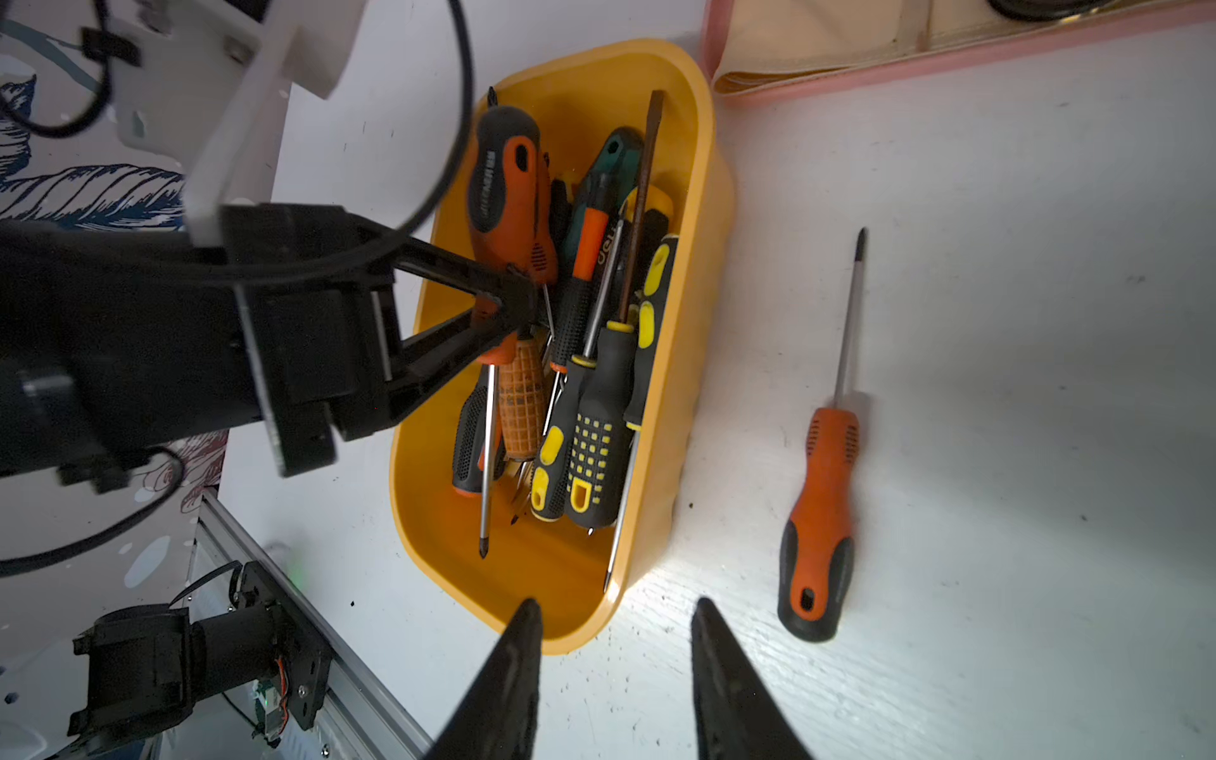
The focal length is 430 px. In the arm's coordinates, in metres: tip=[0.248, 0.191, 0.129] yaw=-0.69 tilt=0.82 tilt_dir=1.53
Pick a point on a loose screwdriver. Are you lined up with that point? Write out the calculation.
Loose screwdriver: pixel (822, 500)
Going straight down, the gripper lands at: (753, 535)
Offset right in the picture: about 0.032 m
Offset up in the picture: about 0.018 m
Picture right, in the arm's axes = (cos(yaw), sin(yaw)) = (cos(-0.69), sin(-0.69)) = (0.771, -0.637)
Picture up, in the arm's axes = (-sin(yaw), cos(yaw)) = (0.637, 0.771)
Move = offset right * picture right + offset up * picture up = 0.032 * (0.771, -0.637) + 0.018 * (0.637, 0.771) = (0.036, -0.007) m
Goal = tip + move = (0.248, 0.191) + (0.036, -0.007) = (0.284, 0.184) m
Length of the move = sqrt(0.036^2 + (-0.007)^2) = 0.037 m
Lined up (within 0.02 m)? 0.037 >= 0.02, so no
